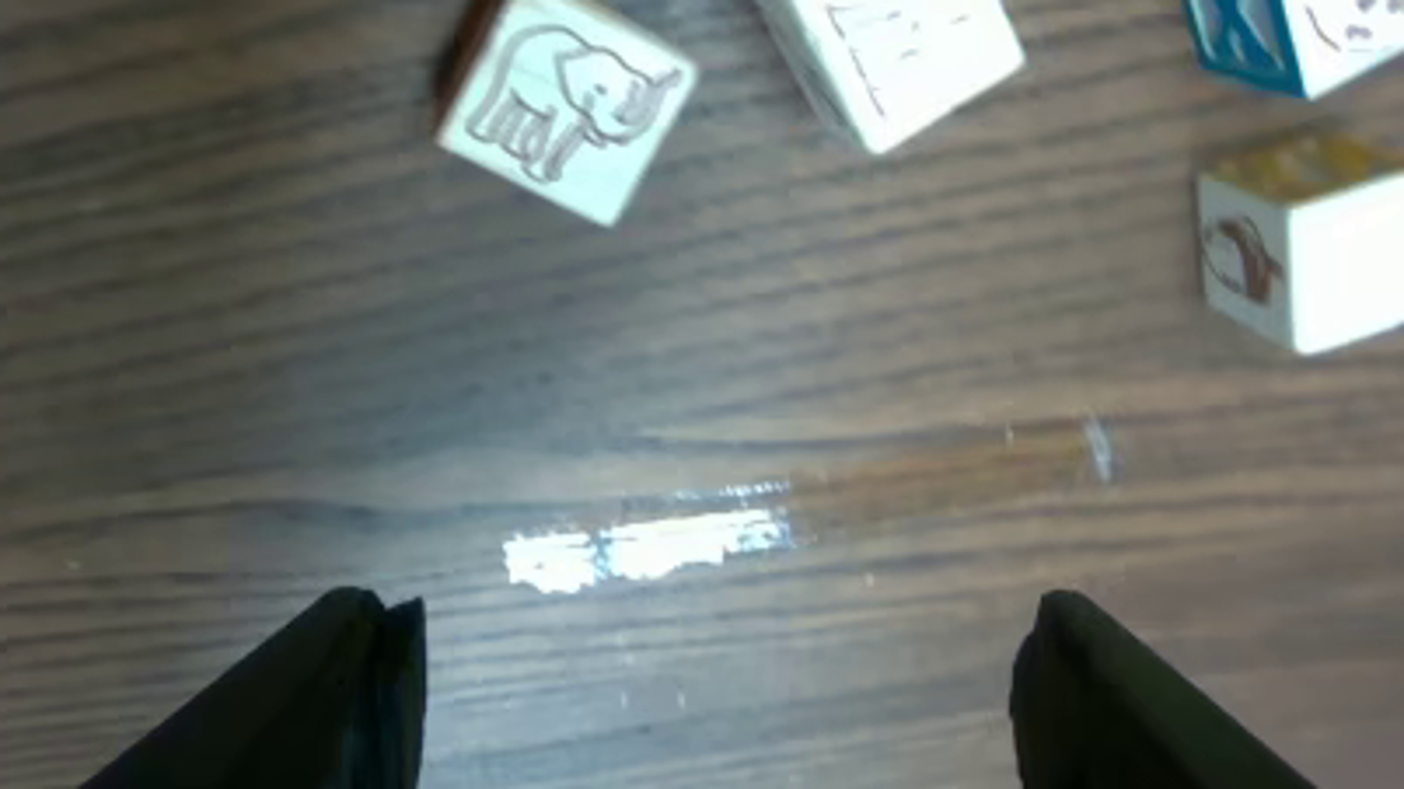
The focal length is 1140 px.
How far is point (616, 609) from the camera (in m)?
0.238
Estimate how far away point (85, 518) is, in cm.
20.8
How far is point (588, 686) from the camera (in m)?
0.242
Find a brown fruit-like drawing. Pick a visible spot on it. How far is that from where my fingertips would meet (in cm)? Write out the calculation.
Where the fingertips would meet: at (670, 656), depth ≈ 9.5 cm
Brown fruit-like drawing: at (1241, 263), depth ≈ 22.4 cm
Forward = object depth - fingertip depth = 22.4 - 9.5 = 12.9 cm
Right of the fingertips ≈ 11.2 cm
Down from the fingertips ≈ -3.2 cm
Straight-line distance = sqrt(forward^2 + right^2 + down^2) = sqrt(12.9^2 + 11.2^2 + (-3.2)^2) = 17.4 cm
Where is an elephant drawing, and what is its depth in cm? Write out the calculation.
Position in the image: (574, 99)
Edges: (496, 70), (634, 139)
Apparent span = sqrt((634 - 496)^2 + (139 - 70)^2) = 154 px
Real span ≈ 2.3 cm
Depth = focal length * real span / apparent span = 1140 * 2.3 / 154 = 17.0 cm
